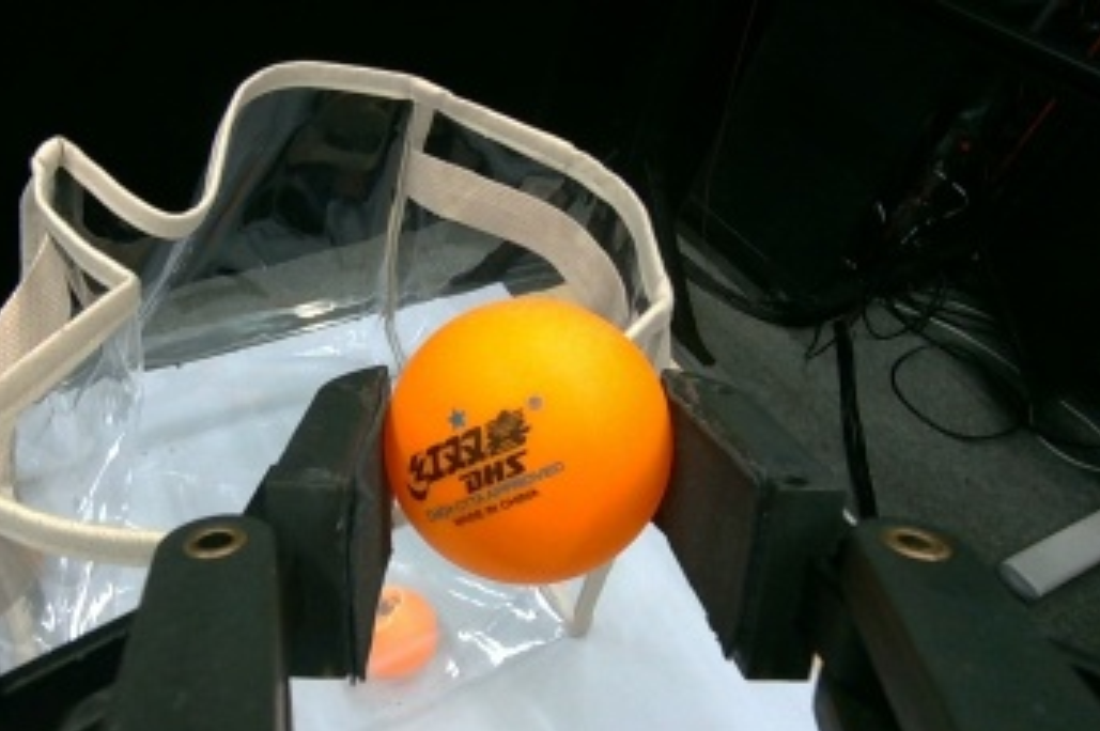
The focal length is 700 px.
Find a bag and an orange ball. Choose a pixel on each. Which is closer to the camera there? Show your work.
Bag: pixel (389, 210), depth ≈ 36.0 cm
Orange ball: pixel (405, 646), depth ≈ 31.7 cm
Comparison: 31.7 < 36.0
Closer: orange ball
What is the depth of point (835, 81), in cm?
129.3
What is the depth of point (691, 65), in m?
1.307
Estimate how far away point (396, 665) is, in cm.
32.0
